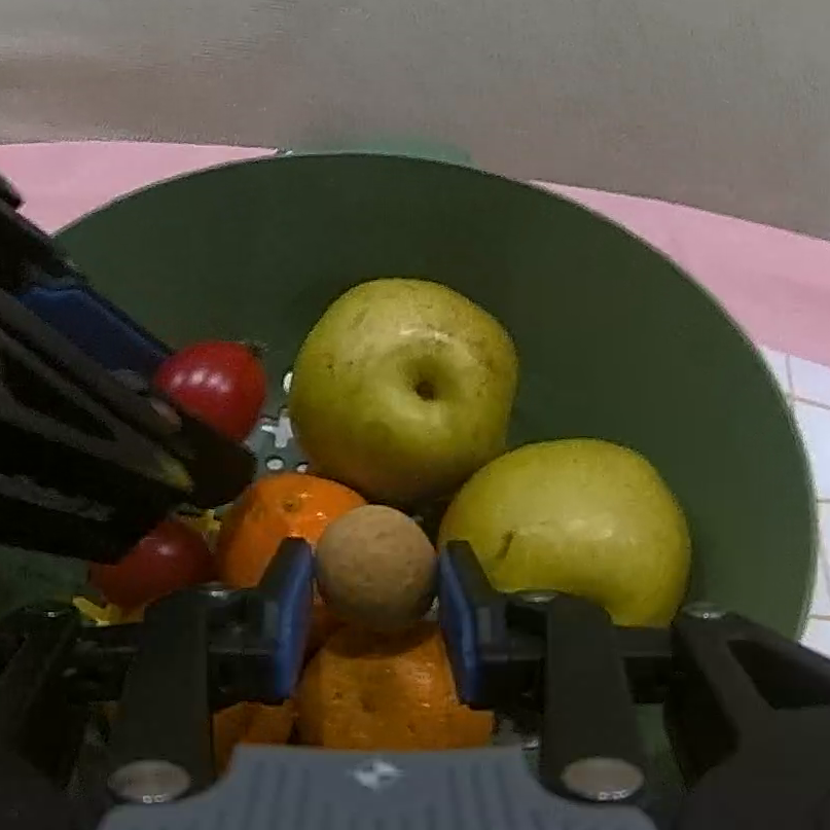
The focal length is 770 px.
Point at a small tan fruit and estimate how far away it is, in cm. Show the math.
Location: (375, 566)
Opposite edges: (349, 514), (406, 629)
Apparent size = sqrt((406 - 349)^2 + (629 - 514)^2) = 128 px
Physical size: about 2.4 cm
Distance from the camera = focal length * physical size / apparent size = 770 * 2.4 / 128 = 14.4 cm
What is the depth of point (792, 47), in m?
0.328
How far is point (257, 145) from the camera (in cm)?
41.3
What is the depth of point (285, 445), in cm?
25.0
